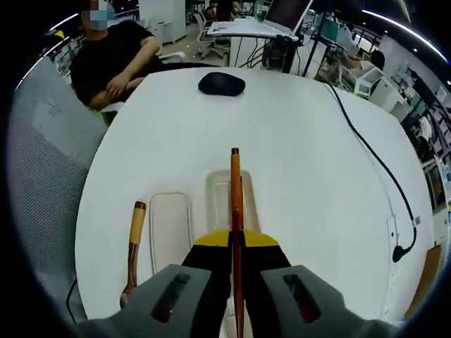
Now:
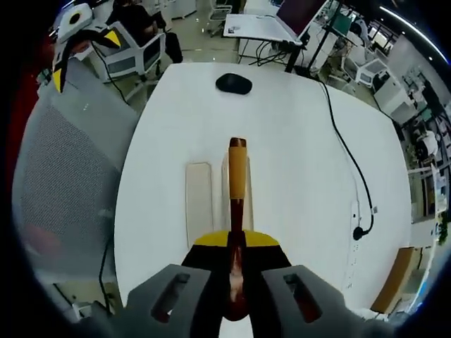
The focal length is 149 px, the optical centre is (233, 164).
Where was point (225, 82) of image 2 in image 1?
[211, 83]
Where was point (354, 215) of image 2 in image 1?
[392, 234]
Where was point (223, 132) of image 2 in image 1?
[209, 143]
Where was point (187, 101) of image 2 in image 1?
[162, 108]
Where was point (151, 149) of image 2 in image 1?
[113, 172]
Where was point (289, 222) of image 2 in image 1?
[320, 268]
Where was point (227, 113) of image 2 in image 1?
[213, 119]
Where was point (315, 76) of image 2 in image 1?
hidden
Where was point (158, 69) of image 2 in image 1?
hidden
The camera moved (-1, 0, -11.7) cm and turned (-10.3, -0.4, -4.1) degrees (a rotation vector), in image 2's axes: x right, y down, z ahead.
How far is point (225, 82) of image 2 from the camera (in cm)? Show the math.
In image 1: (211, 83)
Lens distortion: too large to triangulate
Depth ~ 35.8 cm
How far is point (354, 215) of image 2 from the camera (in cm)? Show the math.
In image 1: (392, 234)
Lens distortion: too large to triangulate
Depth ~ 27.9 cm
